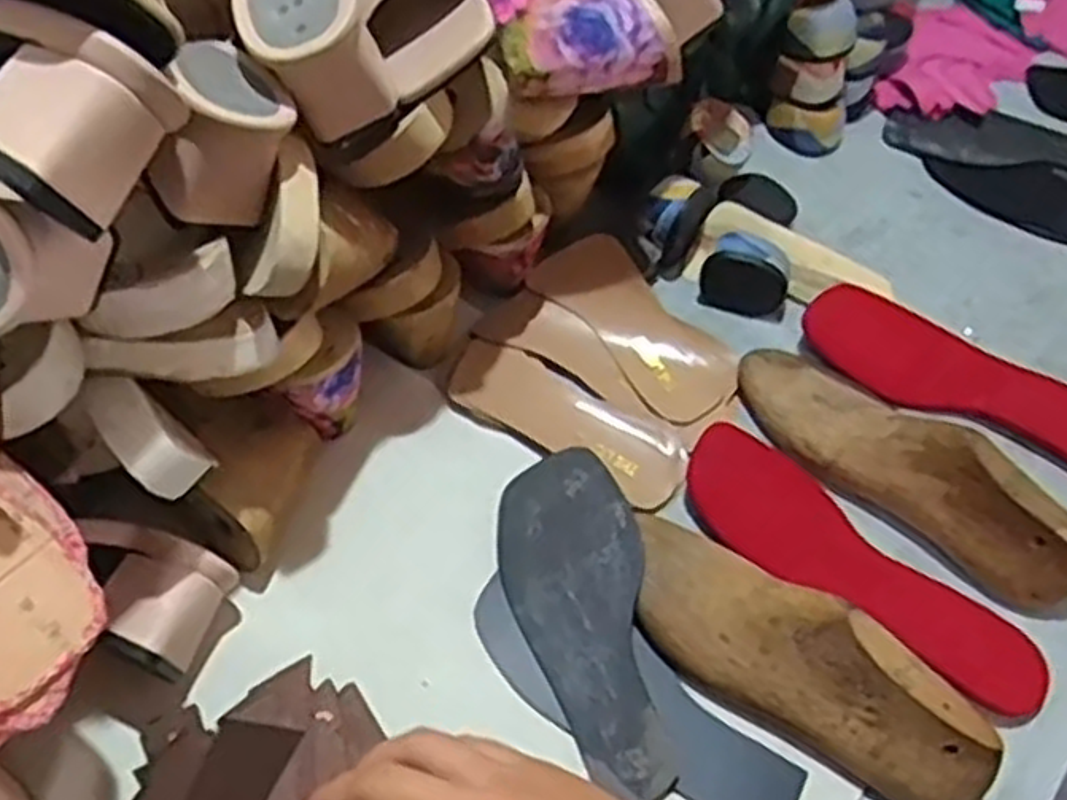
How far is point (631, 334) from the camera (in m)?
0.68
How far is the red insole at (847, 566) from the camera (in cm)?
61.4
